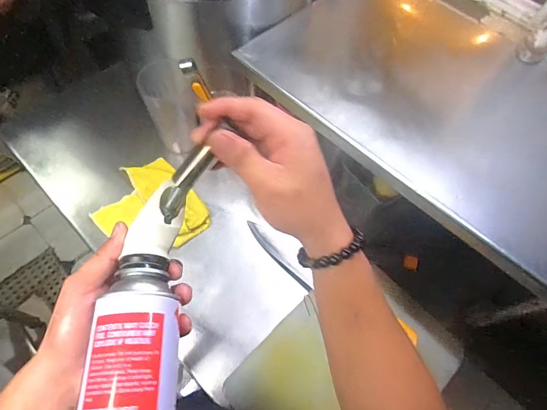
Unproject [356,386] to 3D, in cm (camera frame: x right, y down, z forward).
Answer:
(7.4, 16.2, 31.7)

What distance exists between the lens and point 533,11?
0.617 metres

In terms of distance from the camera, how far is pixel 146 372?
0.234 m

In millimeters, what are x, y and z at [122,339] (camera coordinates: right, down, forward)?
(-104, 92, 238)

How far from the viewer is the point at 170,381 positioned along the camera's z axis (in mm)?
252

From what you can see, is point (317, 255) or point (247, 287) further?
point (247, 287)

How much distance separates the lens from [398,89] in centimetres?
51.3

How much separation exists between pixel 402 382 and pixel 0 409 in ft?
1.047

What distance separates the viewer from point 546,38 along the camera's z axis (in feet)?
1.727

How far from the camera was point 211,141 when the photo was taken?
248 millimetres

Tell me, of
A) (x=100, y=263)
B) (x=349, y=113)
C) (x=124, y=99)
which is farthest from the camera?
(x=124, y=99)

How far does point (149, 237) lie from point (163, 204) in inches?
1.26

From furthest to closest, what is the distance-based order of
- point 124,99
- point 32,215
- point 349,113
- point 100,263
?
point 32,215 > point 124,99 > point 349,113 > point 100,263

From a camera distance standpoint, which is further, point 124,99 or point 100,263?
point 124,99

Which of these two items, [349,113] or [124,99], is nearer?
[349,113]

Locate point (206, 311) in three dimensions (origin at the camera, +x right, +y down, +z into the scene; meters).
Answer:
(-0.109, 0.171, 0.561)

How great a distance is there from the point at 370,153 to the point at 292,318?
0.900ft

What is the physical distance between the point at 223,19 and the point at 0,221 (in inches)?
60.87

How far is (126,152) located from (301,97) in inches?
16.06

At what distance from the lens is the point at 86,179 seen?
67.9 centimetres

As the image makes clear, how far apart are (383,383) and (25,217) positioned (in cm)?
176.4

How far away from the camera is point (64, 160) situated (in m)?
0.665

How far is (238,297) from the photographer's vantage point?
0.581 m
